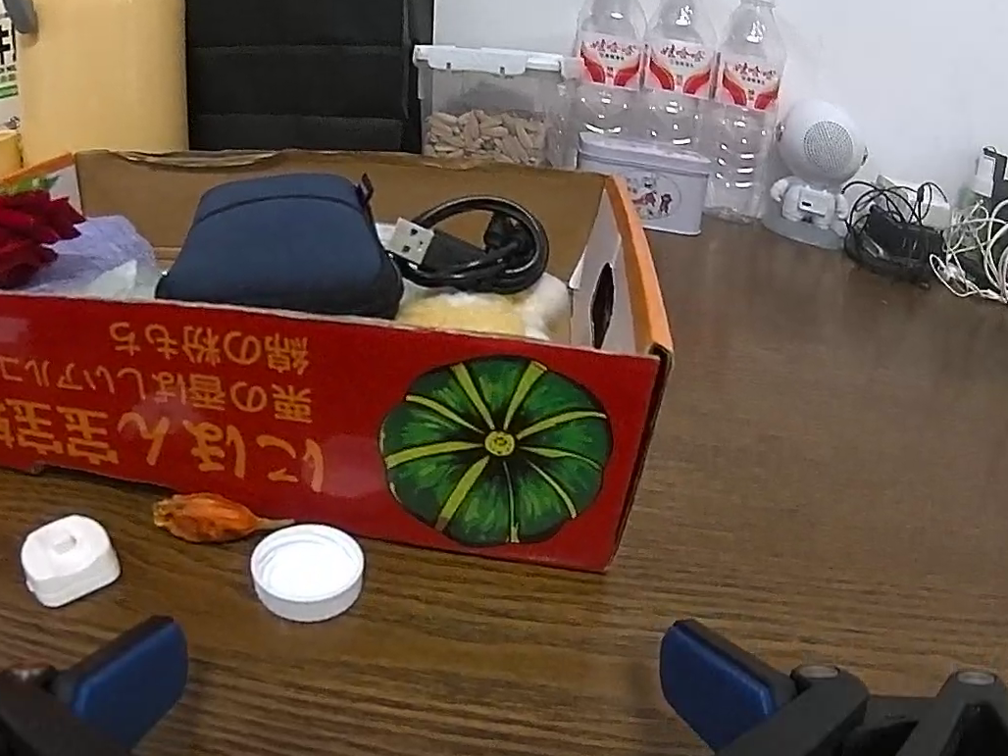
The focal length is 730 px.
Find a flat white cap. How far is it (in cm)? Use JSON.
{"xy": [308, 576], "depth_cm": 18.7}
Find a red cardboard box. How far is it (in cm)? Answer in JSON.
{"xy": [131, 382], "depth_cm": 19.5}
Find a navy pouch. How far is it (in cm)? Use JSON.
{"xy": [288, 250], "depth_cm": 20.5}
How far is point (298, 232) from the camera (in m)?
0.215
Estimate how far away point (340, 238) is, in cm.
21.4
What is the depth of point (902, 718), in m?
0.076
